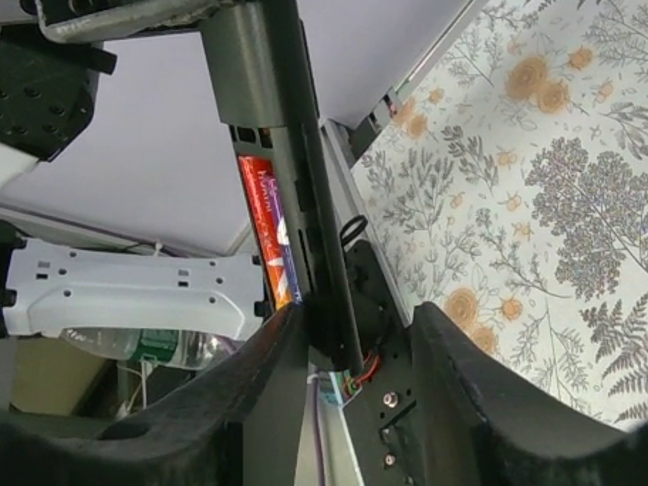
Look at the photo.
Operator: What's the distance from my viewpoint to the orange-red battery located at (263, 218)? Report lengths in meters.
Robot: 0.146 meters or so.
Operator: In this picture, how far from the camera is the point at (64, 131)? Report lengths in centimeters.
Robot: 31.6 centimeters from the camera.
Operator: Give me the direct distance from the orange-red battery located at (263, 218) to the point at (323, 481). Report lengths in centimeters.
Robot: They're about 54.6 centimeters apart.
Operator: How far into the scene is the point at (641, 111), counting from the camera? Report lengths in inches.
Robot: Close to 17.6 inches.
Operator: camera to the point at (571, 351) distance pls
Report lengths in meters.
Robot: 0.447 meters, roughly.
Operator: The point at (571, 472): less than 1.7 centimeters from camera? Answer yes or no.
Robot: No.
